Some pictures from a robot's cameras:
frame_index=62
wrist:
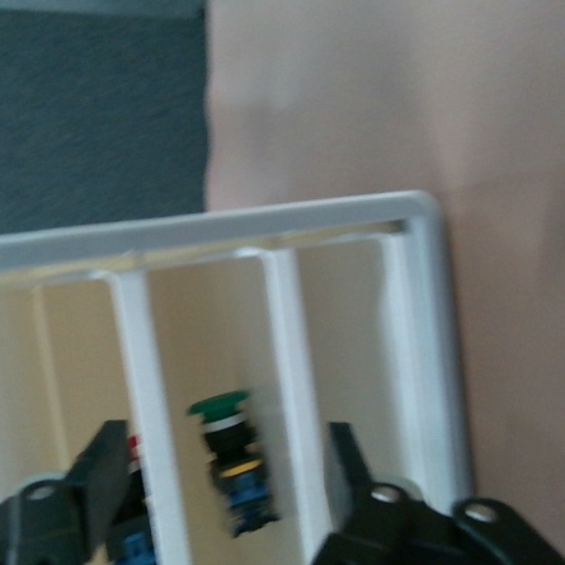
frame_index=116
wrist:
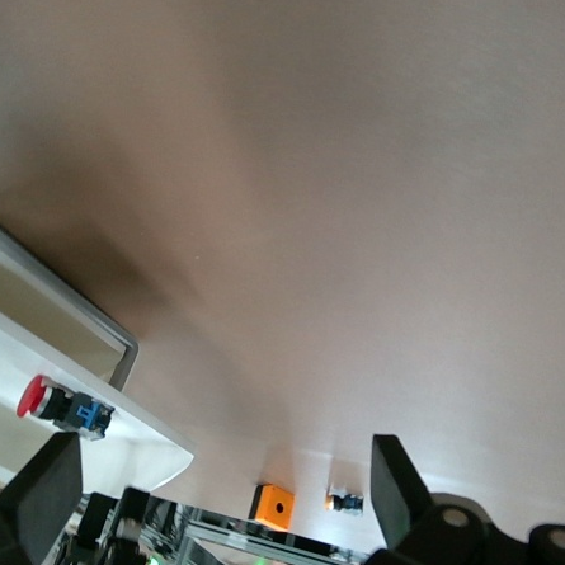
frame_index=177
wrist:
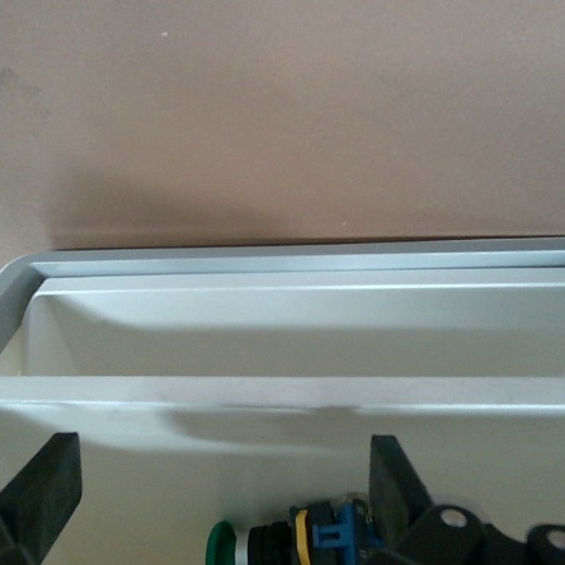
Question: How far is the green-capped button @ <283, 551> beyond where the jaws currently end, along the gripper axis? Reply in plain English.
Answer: 0.7 inches.

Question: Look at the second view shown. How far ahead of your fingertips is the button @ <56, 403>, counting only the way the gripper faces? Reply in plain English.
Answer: 10.6 inches in the pointing direction.

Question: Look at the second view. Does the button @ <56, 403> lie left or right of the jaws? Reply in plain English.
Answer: Left, no doubt.

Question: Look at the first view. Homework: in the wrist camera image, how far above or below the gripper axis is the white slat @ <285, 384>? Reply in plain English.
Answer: Roughly 0.2 inches up.

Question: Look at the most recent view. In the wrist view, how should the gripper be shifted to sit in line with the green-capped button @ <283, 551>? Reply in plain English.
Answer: 0.8 inches to the right and 1.8 inches down, then it's aligned.

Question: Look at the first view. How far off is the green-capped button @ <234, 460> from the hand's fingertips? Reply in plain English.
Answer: 5.1 inches, roughly.

